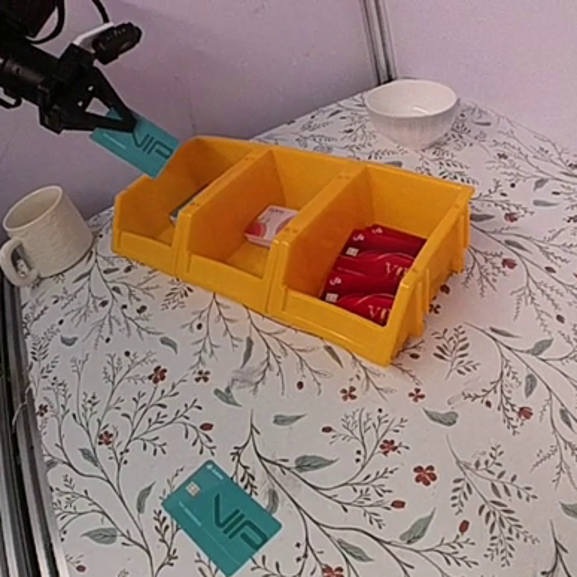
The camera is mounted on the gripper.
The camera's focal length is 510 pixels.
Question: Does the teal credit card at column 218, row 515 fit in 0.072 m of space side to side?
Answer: yes

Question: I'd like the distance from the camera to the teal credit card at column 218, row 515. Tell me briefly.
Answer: Somewhere near 0.366 m.

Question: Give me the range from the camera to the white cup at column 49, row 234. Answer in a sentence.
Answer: It's roughly 0.596 m from the lens.

